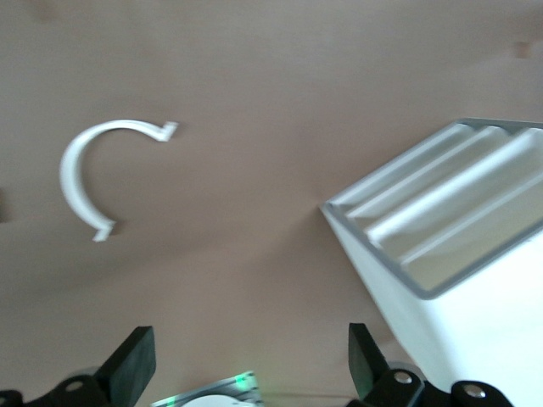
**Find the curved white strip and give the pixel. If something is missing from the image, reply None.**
(71,174)

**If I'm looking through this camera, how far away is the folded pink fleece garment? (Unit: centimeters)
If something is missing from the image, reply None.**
None

